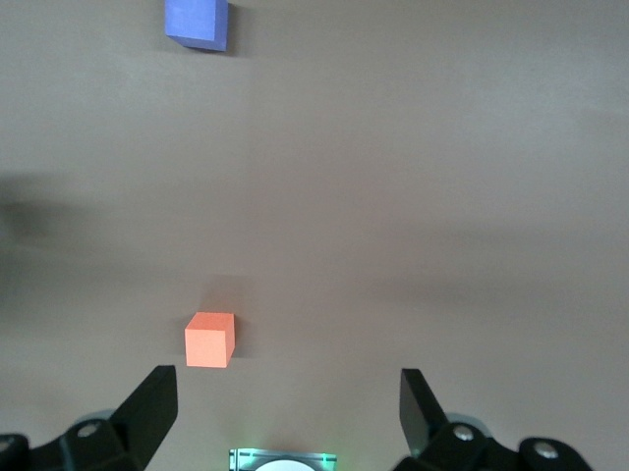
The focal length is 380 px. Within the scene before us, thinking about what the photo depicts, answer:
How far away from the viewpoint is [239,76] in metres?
0.519

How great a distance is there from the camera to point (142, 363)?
2.089 ft

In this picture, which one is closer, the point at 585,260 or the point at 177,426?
the point at 585,260

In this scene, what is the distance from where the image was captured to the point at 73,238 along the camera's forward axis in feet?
1.902

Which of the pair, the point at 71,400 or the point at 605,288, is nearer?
the point at 605,288

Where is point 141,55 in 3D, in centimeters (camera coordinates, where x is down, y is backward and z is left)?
(-24.7, -51.2, 23.9)

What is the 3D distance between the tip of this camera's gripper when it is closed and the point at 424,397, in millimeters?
62

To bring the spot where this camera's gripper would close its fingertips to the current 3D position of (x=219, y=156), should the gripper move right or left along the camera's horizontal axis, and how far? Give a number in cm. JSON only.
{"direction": "left", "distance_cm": 12.9}

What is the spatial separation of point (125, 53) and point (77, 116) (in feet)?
0.372

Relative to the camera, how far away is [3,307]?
0.609m

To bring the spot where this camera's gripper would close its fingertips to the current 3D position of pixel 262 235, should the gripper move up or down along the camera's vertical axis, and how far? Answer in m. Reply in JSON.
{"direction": "up", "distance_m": 0.061}

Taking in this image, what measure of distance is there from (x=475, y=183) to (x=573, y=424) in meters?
0.478

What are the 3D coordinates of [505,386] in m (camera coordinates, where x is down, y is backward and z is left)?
(0.255, -0.645, -0.322)

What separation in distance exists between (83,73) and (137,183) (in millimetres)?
163

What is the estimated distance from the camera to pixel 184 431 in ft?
2.211

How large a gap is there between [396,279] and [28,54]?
610 mm

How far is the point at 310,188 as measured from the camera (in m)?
0.559

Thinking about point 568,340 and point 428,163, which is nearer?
point 428,163

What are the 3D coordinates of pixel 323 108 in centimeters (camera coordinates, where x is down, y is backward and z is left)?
(-18.0, -53.0, -0.9)

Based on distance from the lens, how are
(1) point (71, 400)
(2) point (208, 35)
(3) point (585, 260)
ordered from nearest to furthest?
(2) point (208, 35)
(3) point (585, 260)
(1) point (71, 400)

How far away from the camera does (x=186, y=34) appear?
451 millimetres

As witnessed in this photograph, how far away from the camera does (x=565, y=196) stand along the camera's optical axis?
1.840 ft

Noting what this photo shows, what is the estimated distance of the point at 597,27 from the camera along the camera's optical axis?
503 mm

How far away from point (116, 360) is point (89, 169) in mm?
319

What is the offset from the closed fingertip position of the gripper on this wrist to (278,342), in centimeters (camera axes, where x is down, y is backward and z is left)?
(11.5, -46.2, 5.2)

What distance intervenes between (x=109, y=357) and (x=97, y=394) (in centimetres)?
8.0

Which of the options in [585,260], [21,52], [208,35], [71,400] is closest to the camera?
[208,35]
